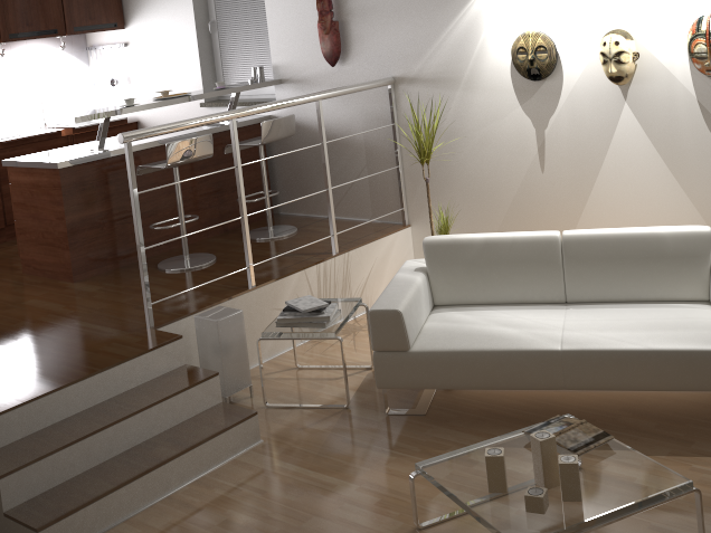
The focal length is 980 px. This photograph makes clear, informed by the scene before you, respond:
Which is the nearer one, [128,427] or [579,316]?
[128,427]

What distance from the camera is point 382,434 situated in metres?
4.90

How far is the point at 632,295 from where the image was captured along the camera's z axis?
200 inches

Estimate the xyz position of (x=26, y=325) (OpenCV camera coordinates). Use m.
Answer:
(-1.84, 0.33, 5.61)

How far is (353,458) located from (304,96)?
235 centimetres

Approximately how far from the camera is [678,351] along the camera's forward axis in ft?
14.8

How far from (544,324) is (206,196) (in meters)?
3.13

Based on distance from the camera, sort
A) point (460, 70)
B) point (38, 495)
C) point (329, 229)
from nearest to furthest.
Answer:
point (38, 495) < point (460, 70) < point (329, 229)

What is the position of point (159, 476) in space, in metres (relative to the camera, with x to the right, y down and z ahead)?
(-0.85, 0.89, 4.49)

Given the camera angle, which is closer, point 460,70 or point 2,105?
point 460,70

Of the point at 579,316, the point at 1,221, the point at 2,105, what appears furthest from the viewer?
the point at 2,105

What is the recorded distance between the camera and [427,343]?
16.0 ft

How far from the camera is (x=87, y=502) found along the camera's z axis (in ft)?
13.8

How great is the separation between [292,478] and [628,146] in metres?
2.74

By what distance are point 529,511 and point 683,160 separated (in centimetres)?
274

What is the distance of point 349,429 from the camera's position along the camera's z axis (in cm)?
499

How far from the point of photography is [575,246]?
16.9ft

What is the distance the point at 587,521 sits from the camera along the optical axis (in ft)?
11.5

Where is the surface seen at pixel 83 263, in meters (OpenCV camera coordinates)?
(-1.77, -0.02, 6.45)

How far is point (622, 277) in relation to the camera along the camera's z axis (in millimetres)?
5085

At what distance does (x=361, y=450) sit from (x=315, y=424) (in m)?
0.40

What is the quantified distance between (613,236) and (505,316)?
69 centimetres

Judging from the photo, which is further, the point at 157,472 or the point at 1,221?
the point at 1,221
